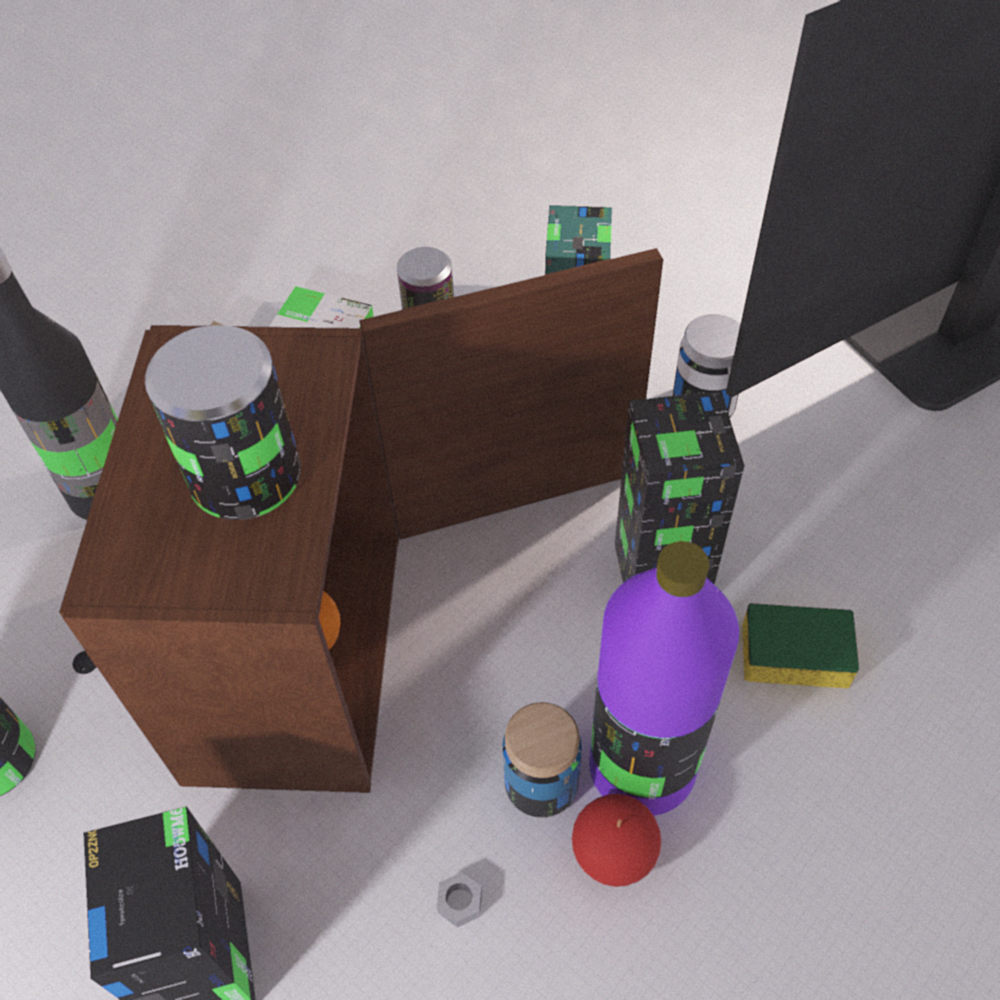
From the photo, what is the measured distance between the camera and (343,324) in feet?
3.887

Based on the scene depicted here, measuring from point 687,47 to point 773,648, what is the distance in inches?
35.63

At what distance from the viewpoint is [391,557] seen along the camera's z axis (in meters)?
1.037

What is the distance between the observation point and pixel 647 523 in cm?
89.0

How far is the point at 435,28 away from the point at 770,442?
79.8 centimetres

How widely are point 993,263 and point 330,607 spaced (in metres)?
0.698

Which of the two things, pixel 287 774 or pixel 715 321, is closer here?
pixel 287 774

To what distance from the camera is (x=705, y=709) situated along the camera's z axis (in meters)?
0.755

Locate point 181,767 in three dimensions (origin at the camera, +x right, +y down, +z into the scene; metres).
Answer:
(-0.250, 0.210, 0.890)

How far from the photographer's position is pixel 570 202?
1323 millimetres

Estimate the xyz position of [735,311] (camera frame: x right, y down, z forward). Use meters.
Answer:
(0.253, -0.202, 1.215)

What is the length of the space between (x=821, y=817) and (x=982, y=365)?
0.519 meters

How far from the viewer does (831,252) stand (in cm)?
95.6

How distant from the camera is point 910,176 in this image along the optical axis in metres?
0.936

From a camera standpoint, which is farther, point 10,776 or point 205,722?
point 10,776

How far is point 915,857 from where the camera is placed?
2.878 feet

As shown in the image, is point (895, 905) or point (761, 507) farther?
point (761, 507)
